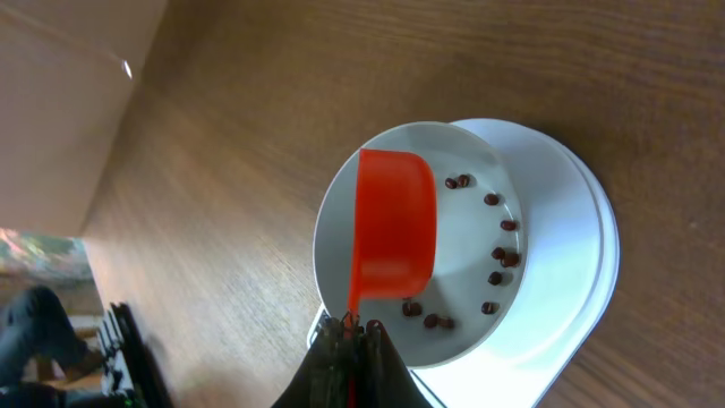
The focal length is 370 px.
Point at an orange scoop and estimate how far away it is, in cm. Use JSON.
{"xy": [393, 247], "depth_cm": 10.3}
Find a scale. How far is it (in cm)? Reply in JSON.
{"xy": [502, 375], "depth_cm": 19.6}
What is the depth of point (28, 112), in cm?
69.1
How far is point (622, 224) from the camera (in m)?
0.20
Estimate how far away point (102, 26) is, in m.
0.70
